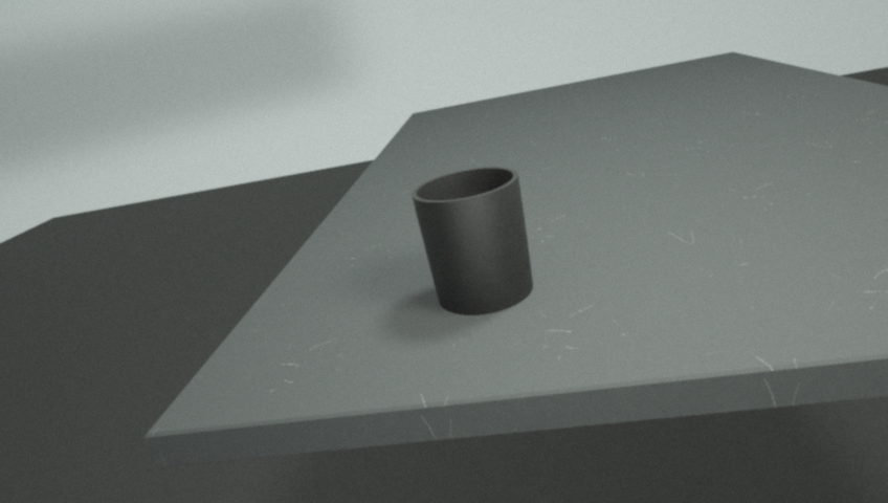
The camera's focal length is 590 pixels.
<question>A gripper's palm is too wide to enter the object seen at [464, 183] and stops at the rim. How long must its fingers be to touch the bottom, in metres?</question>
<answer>0.095</answer>
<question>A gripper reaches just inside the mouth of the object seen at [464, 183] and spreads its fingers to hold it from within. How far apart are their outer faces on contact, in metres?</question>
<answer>0.079</answer>
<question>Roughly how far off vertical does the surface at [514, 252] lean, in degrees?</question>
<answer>1</answer>
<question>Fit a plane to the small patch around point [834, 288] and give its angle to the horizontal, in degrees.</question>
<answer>0</answer>
